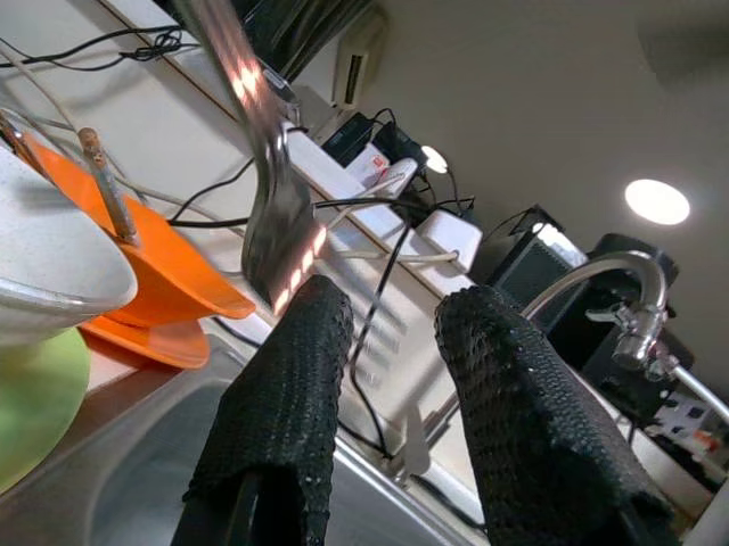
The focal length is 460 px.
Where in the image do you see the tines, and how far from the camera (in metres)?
(279,243), 0.126 metres

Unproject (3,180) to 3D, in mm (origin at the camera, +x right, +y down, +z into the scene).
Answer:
(-166, -41, 211)

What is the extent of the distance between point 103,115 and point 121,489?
490 millimetres

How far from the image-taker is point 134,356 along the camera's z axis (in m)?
0.293

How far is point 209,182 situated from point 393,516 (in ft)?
1.427

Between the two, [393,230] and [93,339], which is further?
[393,230]

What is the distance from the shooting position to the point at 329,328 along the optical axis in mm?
82

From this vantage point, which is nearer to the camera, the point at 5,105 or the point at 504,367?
the point at 504,367

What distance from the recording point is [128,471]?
209 mm

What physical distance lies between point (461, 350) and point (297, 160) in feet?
1.619

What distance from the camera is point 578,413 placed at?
6.2 cm

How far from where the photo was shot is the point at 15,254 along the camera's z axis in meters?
0.197

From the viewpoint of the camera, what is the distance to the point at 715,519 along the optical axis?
1.669 ft

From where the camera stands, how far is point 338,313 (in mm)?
89

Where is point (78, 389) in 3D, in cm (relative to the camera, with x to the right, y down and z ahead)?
(-12.3, 5.3, 19.7)

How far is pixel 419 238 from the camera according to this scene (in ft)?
1.827

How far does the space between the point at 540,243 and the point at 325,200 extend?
0.348 m

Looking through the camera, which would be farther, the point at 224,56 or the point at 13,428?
the point at 13,428
